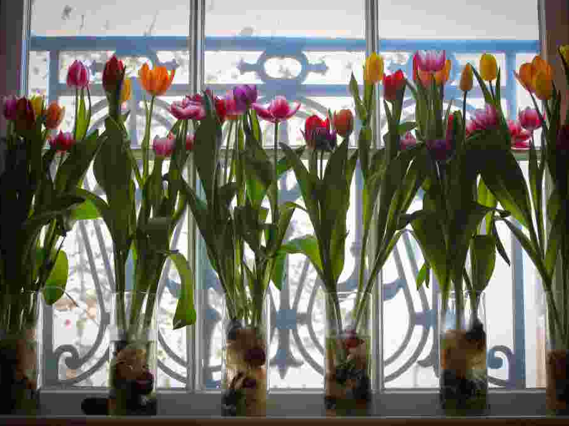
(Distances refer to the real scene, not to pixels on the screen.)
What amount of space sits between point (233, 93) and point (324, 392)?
55 centimetres

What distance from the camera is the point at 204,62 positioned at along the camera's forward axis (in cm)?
170

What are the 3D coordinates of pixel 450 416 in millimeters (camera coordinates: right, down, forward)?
(275, 337, 1351)

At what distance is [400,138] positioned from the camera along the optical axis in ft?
4.79

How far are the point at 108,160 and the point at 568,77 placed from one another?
2.75ft

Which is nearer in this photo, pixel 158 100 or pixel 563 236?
pixel 563 236

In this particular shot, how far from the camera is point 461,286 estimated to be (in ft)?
4.71

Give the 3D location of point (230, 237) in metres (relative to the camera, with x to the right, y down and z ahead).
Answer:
(-0.10, 0.04, 1.45)

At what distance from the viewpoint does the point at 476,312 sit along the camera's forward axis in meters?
1.42

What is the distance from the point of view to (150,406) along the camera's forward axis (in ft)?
4.61

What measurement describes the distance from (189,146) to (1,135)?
0.42 metres

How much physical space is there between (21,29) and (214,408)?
869mm

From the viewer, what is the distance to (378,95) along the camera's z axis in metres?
1.66

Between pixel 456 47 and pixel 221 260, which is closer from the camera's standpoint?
pixel 221 260

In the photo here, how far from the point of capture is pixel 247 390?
140 cm

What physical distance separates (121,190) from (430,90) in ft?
1.92

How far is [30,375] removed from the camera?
144 cm

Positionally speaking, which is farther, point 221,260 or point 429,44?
point 429,44

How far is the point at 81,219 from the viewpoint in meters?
1.62

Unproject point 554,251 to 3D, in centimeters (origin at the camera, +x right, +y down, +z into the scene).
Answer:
(48, 7, 146)

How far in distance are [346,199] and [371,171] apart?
0.08 metres
